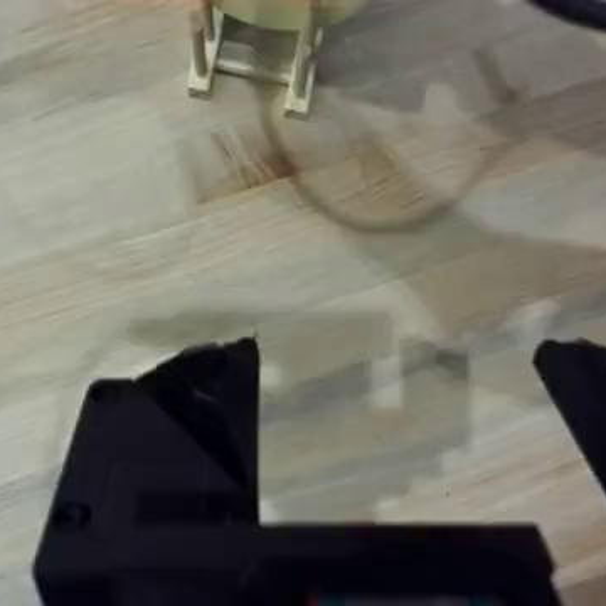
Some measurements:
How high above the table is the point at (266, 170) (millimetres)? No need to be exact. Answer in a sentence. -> It's 0 millimeters up.
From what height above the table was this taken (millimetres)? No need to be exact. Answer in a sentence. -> It's 417 millimeters up.
